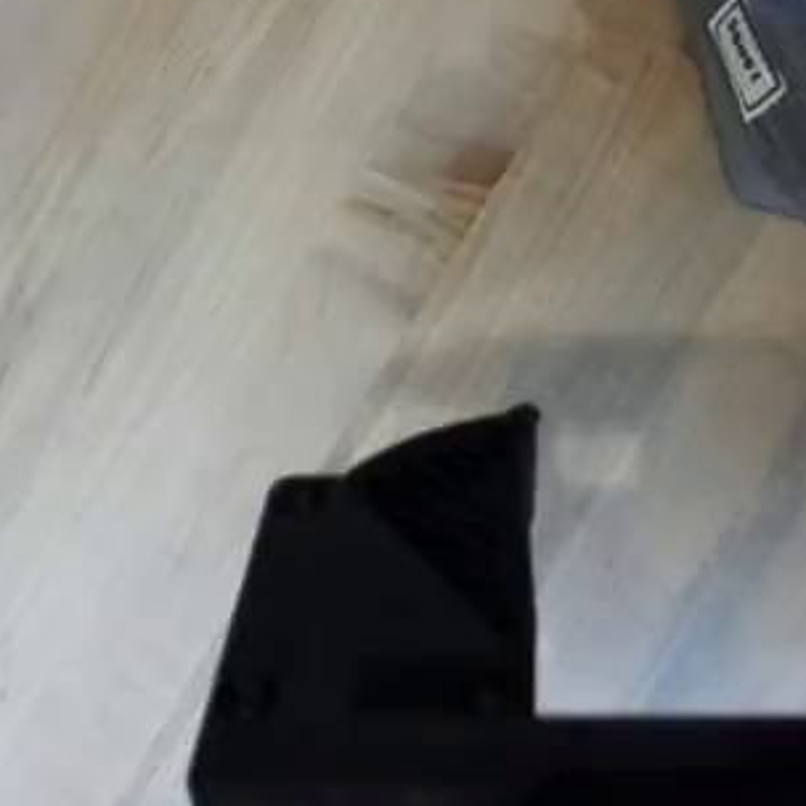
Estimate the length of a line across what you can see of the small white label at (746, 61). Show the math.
Physical span ≈ 3.8 cm
Edges: (722, 6), (768, 110)
Span in pixels = √((768 − 722)² + (110 − 6)²) = 114 px
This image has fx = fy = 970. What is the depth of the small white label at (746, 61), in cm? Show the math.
Depth = focal length × physical span / span in pixels = 970 × 3.8 / 114 = 32.3 cm
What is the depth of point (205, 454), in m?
0.360
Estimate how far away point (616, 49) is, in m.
0.358
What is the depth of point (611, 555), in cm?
34.9
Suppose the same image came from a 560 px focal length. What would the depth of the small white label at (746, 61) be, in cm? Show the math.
Depth = focal length × physical span / span in pixels = 560 × 3.8 / 114 = 18.7 cm
